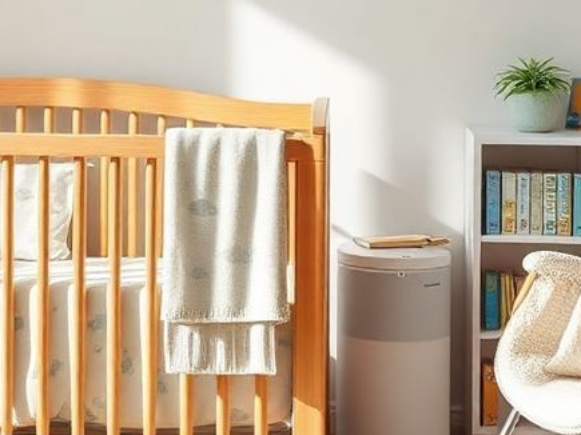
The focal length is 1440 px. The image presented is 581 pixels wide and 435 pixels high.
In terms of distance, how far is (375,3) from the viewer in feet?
11.9

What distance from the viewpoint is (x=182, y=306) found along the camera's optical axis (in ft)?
8.97

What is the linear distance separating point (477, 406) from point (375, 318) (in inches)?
16.1

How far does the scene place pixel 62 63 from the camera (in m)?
3.64

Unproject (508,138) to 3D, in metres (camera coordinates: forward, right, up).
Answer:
(3.47, 0.51, 0.19)

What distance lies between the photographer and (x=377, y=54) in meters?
3.64

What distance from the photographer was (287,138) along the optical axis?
8.99ft

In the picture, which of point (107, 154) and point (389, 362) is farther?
point (389, 362)

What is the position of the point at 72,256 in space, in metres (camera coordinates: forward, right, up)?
(2.86, -0.44, -0.08)

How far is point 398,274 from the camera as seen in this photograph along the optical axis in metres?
3.29

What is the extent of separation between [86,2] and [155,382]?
121cm

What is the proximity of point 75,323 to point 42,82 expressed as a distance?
0.94 m

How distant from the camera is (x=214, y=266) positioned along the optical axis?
2748 millimetres

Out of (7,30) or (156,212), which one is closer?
(156,212)

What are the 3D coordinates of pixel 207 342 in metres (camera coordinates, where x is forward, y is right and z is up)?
(2.76, -0.16, -0.24)

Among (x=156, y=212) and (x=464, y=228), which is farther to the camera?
(x=464, y=228)

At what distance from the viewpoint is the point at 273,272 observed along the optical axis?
2.71 metres

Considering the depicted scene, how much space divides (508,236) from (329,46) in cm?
65

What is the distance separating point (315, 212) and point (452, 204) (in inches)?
39.0

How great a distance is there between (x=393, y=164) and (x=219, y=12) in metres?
0.58

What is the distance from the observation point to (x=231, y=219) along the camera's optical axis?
8.95 feet
